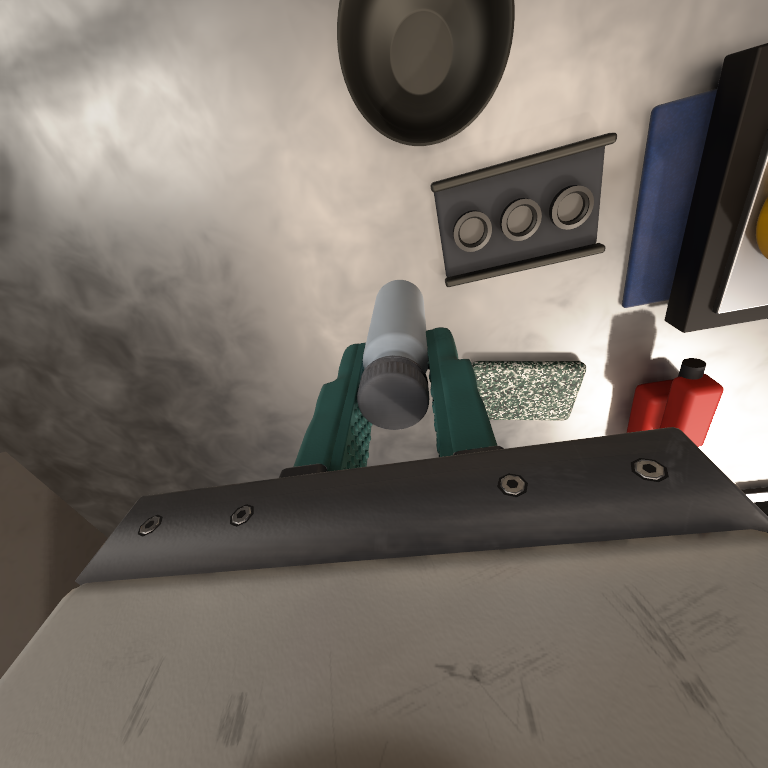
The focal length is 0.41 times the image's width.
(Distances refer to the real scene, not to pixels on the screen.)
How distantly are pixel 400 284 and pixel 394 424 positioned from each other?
0.083 metres

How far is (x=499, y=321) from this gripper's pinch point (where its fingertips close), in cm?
28.4

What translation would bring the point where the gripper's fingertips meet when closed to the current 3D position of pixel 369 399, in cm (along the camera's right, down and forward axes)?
(-1.2, 1.8, -4.1)

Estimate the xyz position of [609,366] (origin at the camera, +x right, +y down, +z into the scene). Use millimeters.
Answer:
(281, -22, 425)

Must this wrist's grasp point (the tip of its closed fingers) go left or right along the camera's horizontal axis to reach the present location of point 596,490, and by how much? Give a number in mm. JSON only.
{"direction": "right", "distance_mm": 26}

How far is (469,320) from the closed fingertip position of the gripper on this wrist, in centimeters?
27.2

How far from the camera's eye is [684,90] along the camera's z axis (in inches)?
10.96

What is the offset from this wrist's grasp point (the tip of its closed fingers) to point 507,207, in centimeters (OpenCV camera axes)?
(10.7, -15.1, 16.4)

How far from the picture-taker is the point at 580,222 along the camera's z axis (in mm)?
317

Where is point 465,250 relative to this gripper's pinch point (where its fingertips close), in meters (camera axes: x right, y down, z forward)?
(0.073, -0.119, 0.184)

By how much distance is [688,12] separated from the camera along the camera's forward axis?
0.254 metres

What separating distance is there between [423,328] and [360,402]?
0.159ft

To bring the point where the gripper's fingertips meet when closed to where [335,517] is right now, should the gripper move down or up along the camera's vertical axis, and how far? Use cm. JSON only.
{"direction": "down", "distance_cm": 3.6}

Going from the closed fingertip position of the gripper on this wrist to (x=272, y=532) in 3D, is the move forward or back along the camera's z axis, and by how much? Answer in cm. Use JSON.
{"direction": "back", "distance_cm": 9.1}

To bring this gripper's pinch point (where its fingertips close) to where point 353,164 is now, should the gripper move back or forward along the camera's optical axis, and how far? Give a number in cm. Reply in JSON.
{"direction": "forward", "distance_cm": 16.6}

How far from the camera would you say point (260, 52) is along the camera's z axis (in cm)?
27.8

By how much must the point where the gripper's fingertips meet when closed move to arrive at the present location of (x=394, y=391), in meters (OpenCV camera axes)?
(-0.004, 0.015, -0.043)

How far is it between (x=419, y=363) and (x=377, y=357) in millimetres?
16

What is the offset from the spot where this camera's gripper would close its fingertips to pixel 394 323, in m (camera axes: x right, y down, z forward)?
(-0.003, -0.011, -0.020)

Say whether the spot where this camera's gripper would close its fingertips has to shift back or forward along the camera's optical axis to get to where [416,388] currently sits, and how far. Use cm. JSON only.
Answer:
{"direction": "back", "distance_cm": 4.5}
